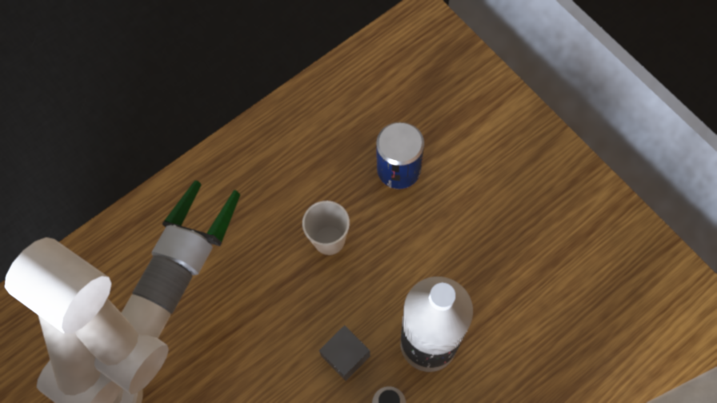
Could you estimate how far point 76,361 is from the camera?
99.0cm

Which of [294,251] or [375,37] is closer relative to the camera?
[294,251]

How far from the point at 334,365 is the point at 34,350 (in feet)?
1.57

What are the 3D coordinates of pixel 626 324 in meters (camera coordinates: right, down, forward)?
(0.417, 0.191, 1.242)

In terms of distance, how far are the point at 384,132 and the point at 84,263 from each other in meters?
0.53

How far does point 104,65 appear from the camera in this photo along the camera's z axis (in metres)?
2.27

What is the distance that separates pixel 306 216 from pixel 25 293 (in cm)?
46.1

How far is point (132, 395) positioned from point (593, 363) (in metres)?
0.70

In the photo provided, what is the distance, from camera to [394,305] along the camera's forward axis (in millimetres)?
1263

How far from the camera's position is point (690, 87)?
219.4 cm

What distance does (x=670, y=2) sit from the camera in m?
2.29

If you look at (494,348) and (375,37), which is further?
(375,37)

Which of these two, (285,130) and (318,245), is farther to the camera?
(285,130)

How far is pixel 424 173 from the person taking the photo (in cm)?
134.0

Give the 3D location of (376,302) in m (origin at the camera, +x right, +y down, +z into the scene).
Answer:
(0.028, 0.160, 1.265)

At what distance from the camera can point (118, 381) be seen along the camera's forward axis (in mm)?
1025

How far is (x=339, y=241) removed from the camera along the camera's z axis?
4.003ft
